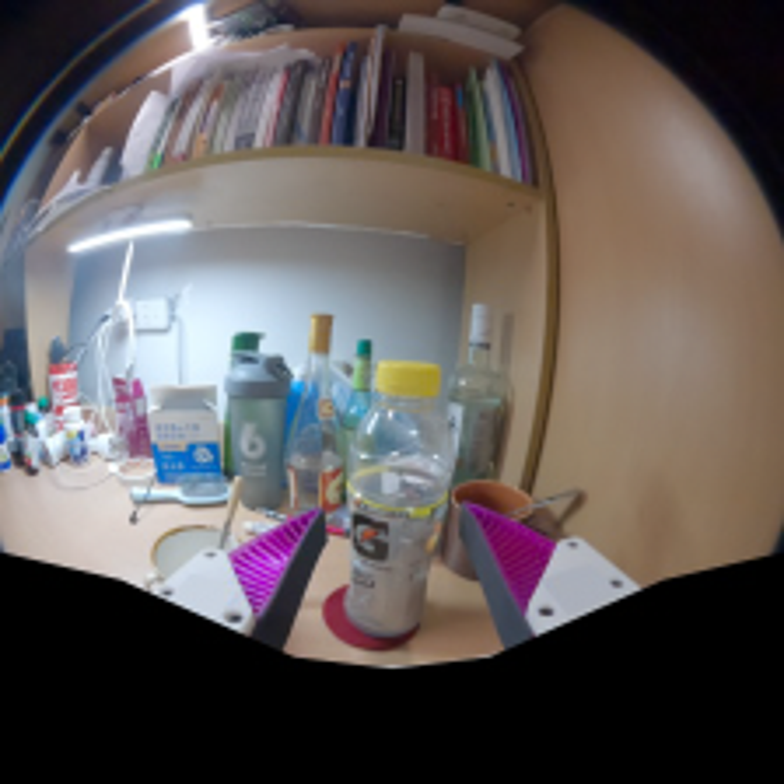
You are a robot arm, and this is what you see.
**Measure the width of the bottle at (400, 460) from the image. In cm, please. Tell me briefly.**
roughly 5.8 centimeters

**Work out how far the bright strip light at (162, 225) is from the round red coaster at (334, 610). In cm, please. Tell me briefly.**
Straight line: 55.1 centimeters.

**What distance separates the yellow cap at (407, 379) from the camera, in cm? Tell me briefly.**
It's about 16.6 centimeters away.

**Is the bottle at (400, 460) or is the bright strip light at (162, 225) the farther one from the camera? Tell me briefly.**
The bright strip light, I'd say.

